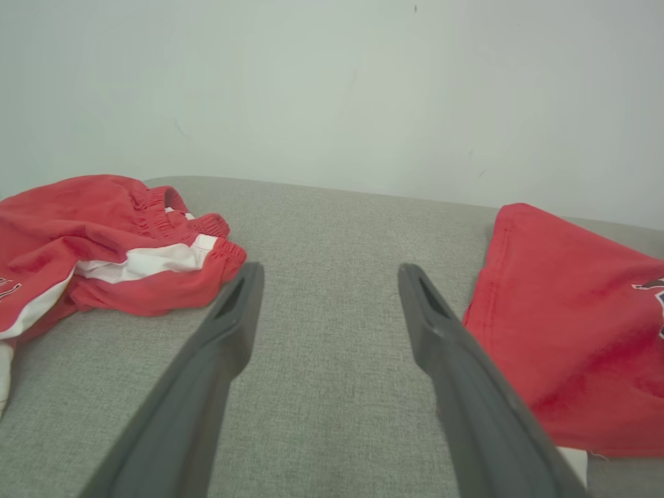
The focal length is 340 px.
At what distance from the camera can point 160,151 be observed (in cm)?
65.0

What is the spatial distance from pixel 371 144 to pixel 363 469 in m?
0.563

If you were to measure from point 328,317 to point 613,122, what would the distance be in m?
0.676

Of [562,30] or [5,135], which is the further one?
[5,135]

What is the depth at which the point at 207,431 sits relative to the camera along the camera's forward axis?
6.4cm

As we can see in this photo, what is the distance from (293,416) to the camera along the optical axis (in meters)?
0.191

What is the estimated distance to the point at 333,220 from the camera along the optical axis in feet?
1.251

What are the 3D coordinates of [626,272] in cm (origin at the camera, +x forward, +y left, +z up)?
(31.4, -27.9, -2.2)

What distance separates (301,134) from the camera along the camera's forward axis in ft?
2.068

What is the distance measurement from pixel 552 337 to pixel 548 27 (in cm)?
55.2

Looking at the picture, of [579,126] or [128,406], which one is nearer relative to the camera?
[128,406]

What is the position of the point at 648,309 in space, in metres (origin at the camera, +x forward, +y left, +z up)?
(0.250, -0.241, -0.046)

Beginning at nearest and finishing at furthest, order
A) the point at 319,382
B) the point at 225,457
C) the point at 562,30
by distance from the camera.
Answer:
the point at 225,457 → the point at 319,382 → the point at 562,30

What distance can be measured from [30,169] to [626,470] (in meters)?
1.002

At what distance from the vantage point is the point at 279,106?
0.607m

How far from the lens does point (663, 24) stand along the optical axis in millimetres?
528

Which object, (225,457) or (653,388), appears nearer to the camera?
(225,457)

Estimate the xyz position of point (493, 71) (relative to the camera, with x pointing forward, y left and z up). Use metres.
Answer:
(0.572, -0.271, 0.299)

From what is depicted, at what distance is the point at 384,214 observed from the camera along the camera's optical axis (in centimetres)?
41.4

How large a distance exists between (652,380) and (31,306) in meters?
0.418

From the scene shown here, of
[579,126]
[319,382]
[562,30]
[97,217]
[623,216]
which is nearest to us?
[319,382]

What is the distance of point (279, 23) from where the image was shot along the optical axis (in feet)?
1.791

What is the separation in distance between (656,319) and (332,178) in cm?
52.6
